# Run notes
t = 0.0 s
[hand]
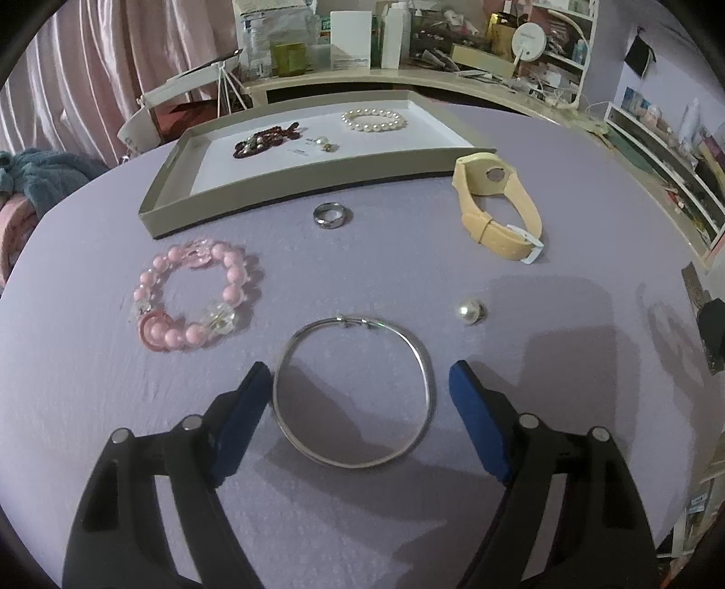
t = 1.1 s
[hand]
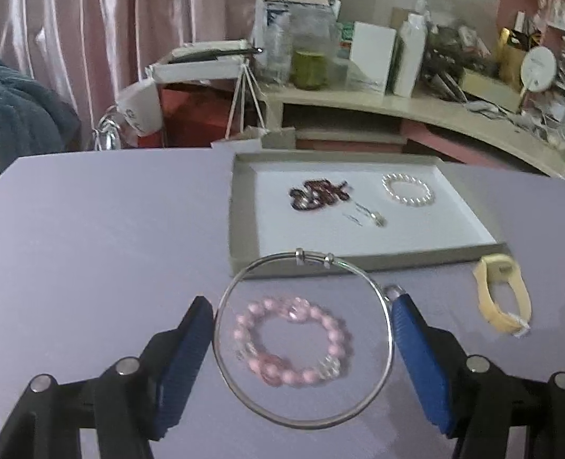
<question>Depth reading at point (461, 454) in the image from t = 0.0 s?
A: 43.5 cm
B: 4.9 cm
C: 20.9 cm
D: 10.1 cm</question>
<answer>D</answer>
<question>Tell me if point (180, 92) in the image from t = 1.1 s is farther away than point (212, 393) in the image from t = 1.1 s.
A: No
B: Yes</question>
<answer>B</answer>
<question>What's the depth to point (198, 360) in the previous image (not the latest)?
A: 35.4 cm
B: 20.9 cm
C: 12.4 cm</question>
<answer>C</answer>
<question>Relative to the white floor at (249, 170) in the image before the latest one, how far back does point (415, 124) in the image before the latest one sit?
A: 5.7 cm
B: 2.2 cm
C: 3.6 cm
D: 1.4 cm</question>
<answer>A</answer>
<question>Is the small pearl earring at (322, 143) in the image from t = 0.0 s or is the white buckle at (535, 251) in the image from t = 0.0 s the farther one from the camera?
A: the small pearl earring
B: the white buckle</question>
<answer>A</answer>
